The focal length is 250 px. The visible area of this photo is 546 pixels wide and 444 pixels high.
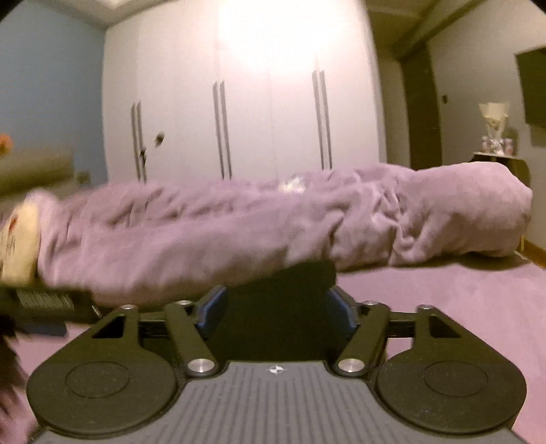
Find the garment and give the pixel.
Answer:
[276, 307]

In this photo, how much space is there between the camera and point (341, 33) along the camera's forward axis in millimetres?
1556

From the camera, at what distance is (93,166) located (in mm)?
1841

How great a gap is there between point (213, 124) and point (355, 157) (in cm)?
116.2

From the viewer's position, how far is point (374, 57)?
62.92 inches

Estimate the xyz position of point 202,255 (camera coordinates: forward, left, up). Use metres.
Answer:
(0.413, 0.124, -0.040)

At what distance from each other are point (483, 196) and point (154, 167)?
226.6 centimetres

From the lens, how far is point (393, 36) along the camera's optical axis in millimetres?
2555

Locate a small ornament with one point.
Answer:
(495, 137)

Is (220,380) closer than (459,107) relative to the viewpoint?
Yes

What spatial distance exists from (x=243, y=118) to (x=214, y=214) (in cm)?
138.7

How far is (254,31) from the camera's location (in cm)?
160.4

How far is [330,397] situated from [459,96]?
289.8 centimetres

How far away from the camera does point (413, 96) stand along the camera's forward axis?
279.3 centimetres

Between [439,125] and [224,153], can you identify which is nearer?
[224,153]

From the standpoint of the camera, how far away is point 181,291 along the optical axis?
409mm

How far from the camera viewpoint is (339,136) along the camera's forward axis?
183.9 centimetres

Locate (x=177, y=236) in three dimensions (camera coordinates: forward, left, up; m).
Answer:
(0.435, 0.179, -0.008)

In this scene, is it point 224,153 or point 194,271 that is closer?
point 194,271
